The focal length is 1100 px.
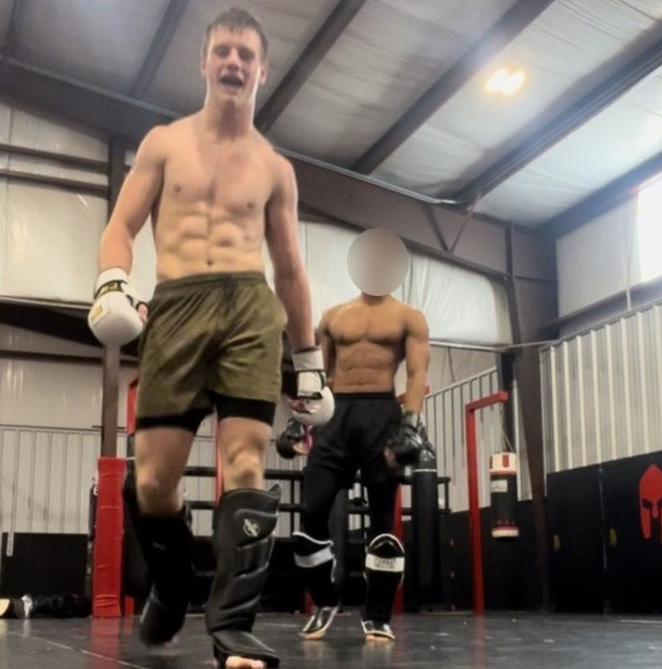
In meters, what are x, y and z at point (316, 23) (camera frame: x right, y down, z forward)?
(-0.09, -1.91, 6.71)

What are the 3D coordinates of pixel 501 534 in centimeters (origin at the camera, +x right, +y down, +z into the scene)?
(110, 129, 705)

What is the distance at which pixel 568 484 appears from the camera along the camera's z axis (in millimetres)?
6874

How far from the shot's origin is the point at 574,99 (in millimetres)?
7047

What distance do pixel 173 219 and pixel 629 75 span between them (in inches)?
200

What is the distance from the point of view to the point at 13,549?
339 inches

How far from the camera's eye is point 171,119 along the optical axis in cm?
847

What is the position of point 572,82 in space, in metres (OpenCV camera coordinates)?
(1.52, -1.58, 6.84)

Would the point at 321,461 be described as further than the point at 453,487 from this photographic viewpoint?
No

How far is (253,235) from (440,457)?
302 inches

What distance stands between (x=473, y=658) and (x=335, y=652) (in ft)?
1.09

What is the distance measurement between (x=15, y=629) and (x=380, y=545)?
6.25 feet

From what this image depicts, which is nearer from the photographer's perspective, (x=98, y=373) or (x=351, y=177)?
(x=351, y=177)

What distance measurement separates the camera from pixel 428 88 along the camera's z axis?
7.17 metres

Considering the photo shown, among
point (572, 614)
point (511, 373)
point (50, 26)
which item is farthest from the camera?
point (511, 373)

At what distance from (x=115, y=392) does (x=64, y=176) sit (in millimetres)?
1723

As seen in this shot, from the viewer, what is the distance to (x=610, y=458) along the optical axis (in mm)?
7633

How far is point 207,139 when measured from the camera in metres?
2.15

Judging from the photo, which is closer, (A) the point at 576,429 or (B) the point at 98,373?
(A) the point at 576,429

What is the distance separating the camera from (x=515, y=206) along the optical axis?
28.3 ft

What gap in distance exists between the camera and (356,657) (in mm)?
2314

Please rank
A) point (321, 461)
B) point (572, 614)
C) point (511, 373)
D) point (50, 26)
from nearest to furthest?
point (321, 461) → point (572, 614) → point (50, 26) → point (511, 373)

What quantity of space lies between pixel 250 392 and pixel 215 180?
1.39 ft
